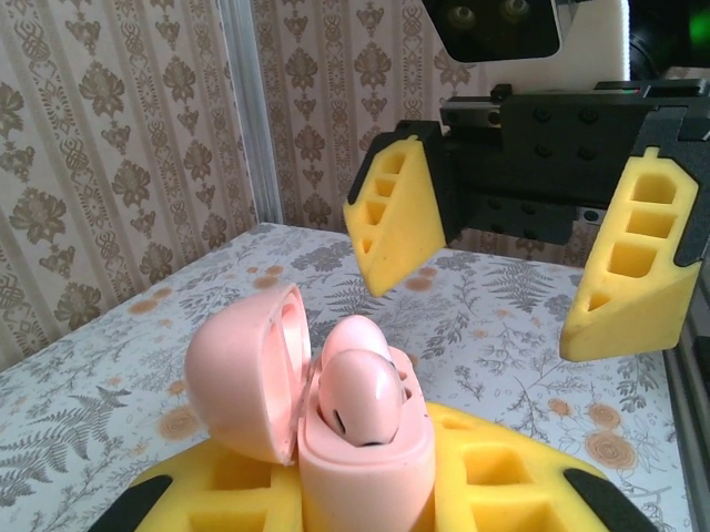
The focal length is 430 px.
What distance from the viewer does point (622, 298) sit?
0.379 feet

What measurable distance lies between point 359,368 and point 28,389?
0.584 meters

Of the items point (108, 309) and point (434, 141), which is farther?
point (108, 309)

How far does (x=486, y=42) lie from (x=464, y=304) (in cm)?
47.0

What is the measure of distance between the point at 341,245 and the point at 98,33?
47.5 cm

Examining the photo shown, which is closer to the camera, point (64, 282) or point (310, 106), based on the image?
point (64, 282)

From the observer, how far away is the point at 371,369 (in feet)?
0.206

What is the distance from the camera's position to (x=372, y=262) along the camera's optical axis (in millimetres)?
164

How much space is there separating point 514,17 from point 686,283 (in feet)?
0.307

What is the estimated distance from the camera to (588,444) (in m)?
0.377

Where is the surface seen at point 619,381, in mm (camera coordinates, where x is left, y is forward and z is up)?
(-270, 443, -119)

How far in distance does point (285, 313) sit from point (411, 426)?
0.101ft

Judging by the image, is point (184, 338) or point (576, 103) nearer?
point (576, 103)

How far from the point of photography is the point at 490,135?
0.191 m

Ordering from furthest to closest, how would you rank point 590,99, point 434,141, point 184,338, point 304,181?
point 304,181 → point 184,338 → point 434,141 → point 590,99

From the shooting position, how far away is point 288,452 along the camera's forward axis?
2.44 inches

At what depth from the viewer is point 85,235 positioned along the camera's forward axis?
1.990 ft

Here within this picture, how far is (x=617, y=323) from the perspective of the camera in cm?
11.8

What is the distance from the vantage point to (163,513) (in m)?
0.055

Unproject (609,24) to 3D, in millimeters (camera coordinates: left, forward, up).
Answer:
(-83, 141, 80)

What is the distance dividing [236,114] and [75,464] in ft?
2.158

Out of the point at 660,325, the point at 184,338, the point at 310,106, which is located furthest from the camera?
the point at 310,106

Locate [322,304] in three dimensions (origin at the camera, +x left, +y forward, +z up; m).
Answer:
(0.052, 0.616, -0.053)
